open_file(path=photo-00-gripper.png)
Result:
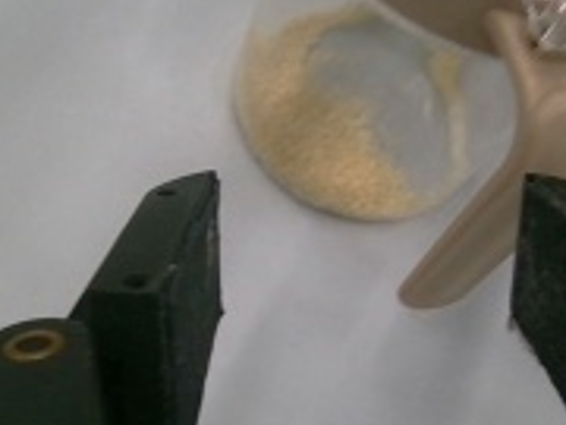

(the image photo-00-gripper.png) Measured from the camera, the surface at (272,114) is 7 inches away.
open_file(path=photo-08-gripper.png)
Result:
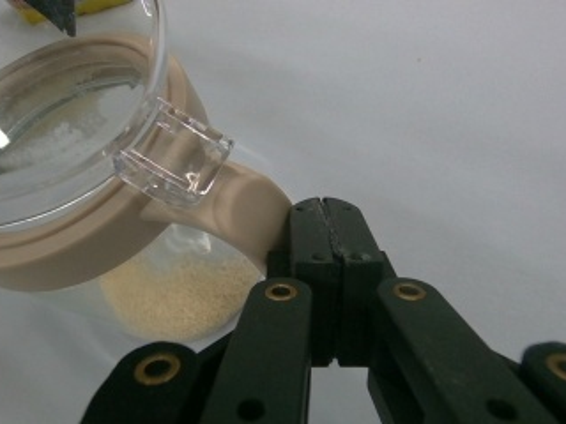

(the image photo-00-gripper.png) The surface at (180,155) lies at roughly 8 inches from the camera.
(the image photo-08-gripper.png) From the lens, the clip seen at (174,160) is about 3 inches away.
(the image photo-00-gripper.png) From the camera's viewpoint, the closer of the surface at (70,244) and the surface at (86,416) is the surface at (86,416).
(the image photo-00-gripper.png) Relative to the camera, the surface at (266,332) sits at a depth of 7 inches.
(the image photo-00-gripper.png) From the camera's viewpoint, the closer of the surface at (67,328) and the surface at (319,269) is the surface at (67,328).
